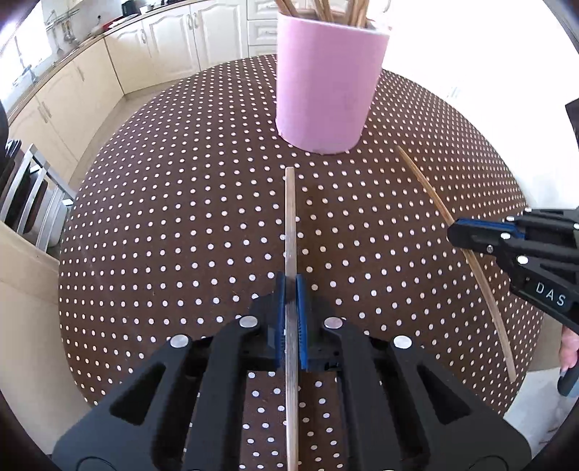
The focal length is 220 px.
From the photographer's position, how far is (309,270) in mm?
123

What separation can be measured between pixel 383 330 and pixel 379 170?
0.117 meters

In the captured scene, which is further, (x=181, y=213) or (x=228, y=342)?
(x=181, y=213)

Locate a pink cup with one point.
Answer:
(329, 86)

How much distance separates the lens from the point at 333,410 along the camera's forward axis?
0.085m

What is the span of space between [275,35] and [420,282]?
1653mm

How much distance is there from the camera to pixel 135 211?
13.3 centimetres

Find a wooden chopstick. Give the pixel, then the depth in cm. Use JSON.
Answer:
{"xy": [290, 217], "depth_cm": 13.2}

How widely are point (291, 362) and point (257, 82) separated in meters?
0.262

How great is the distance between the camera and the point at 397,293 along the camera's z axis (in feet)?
0.385

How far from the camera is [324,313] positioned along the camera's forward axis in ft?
0.279

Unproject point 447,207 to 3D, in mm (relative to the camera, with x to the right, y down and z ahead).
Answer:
(128, -13, 149)

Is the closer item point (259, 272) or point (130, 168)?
point (259, 272)

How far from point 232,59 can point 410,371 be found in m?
1.787

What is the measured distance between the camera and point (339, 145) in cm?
16.0

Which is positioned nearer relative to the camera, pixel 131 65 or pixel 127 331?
pixel 127 331

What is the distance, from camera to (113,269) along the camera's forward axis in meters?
0.112

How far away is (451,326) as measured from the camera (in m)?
0.106

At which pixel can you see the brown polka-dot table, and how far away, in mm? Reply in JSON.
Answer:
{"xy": [180, 217], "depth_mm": 133}

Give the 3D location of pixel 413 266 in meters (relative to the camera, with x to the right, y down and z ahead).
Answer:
(0.078, 0.028, 0.125)
